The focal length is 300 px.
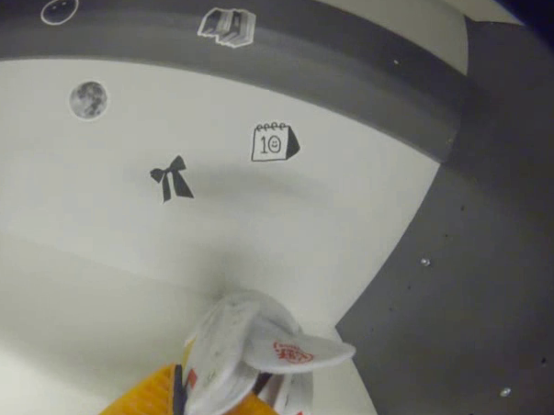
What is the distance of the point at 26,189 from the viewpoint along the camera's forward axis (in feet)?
0.762

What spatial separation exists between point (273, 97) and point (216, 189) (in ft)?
0.349

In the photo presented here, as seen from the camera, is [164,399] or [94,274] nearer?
[164,399]

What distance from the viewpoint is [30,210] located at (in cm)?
24.3

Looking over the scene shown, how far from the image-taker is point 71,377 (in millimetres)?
123

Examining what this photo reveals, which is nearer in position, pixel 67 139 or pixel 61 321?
pixel 61 321

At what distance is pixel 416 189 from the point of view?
0.901ft

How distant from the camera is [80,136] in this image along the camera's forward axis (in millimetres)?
222

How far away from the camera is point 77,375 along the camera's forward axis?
0.128m

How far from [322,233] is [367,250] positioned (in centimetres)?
5.6

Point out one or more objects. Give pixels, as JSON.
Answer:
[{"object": "white shoe", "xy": [250, 350]}]

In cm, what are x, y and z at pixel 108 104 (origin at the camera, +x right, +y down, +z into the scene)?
(-13.7, -11.1, 21.5)

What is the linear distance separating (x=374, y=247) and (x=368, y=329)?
0.308 feet

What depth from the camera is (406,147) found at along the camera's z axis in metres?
0.257

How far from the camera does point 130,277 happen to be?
0.277 meters

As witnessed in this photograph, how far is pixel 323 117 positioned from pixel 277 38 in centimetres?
8.7

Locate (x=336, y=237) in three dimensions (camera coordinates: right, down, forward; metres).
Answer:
(0.061, 0.031, 0.290)

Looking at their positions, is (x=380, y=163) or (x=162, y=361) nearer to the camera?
(x=162, y=361)
